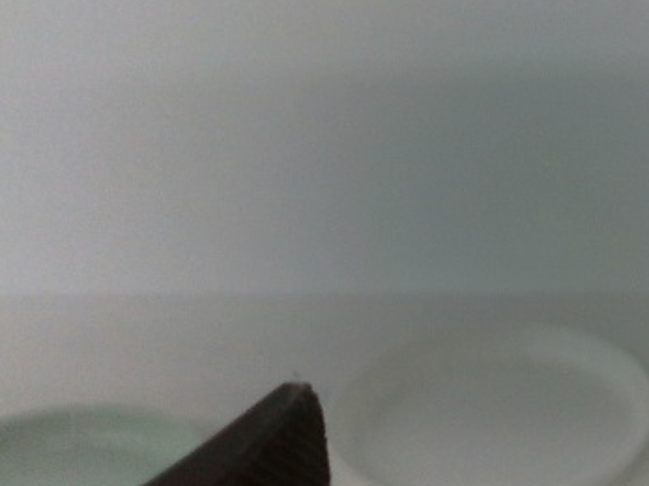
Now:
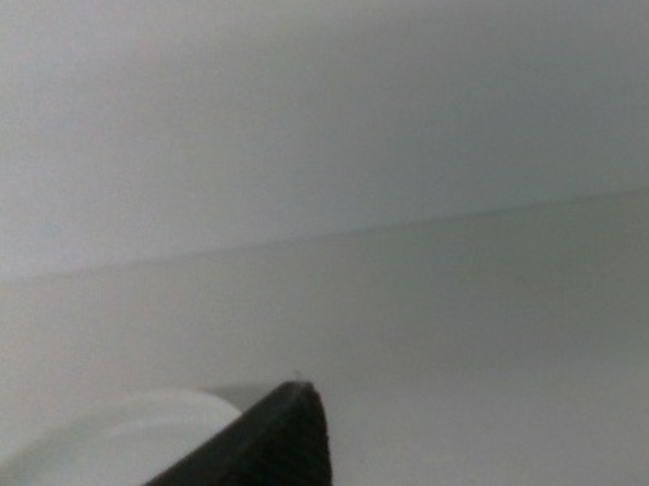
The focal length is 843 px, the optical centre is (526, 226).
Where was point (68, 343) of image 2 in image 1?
[36, 362]
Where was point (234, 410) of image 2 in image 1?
[194, 434]
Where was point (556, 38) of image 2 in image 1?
[588, 122]
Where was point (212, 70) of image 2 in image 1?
[247, 109]
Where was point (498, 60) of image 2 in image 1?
[528, 137]
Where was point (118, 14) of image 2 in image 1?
[169, 42]
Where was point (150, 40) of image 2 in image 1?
[194, 71]
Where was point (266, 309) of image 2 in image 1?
[250, 355]
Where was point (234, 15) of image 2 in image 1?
[280, 58]
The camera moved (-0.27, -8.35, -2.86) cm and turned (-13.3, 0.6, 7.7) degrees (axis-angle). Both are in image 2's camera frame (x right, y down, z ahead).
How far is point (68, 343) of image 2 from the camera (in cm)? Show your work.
Same point in image 1: (36, 362)
Lens distortion: small
With the camera's turn undone = (36, 362) rotated by (13.3, -0.6, -7.7) degrees = (43, 230)
Parallax in y = 230 - 343 = -113 px
Pixels from centre = 230 - 226 = 4 px
Depth = (focal length * move down - pixels from centre * move ahead) / parallax = (843 * (-8.35) - 4 * (-2.86)) / (-113) = (-7039.05 - (-11.44)) / (-113) = -7027.61 / (-113) = 62.2 cm
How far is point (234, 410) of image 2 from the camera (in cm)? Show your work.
Same point in image 1: (194, 434)
Lens distortion: small
With the camera's turn undone = (194, 434) rotated by (13.3, -0.6, -7.7) degrees = (213, 277)
Parallax in y = 277 - 410 = -133 px
Pixels from centre = 277 - 226 = 51 px
Depth = (focal length * move down - pixels from centre * move ahead) / parallax = (843 * (-8.35) - 51 * (-2.86)) / (-133) = (-7039.05 - (-145.86)) / (-133) = -6893.19 / (-133) = 51.8 cm
